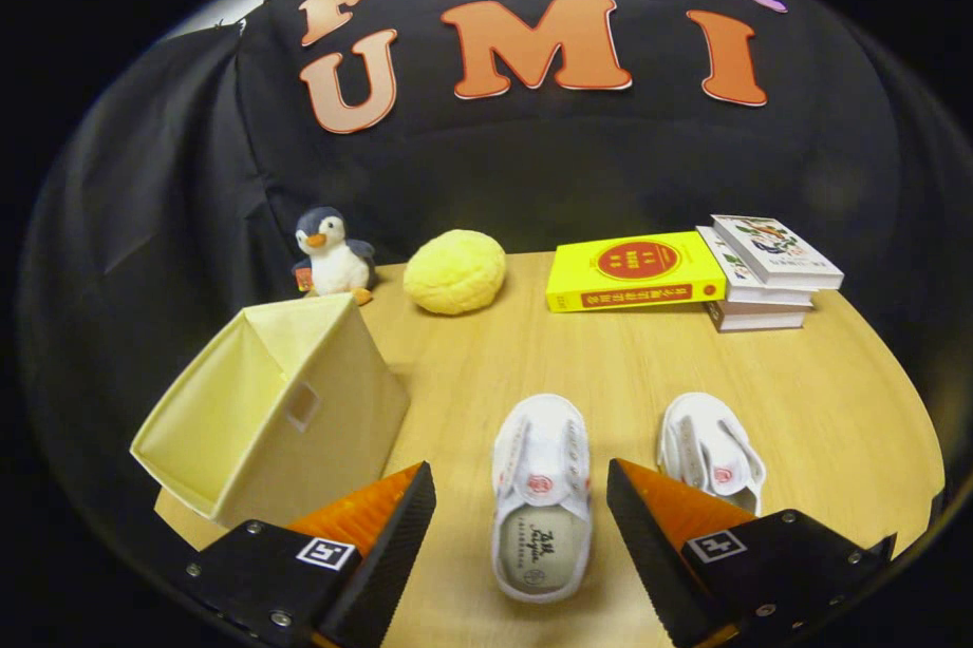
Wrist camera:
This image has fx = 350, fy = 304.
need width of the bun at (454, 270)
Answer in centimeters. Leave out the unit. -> 16.3
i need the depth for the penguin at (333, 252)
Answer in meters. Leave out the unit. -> 0.582
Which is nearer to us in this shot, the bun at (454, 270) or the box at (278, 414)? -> box
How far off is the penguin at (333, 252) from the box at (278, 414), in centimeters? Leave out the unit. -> 48.5
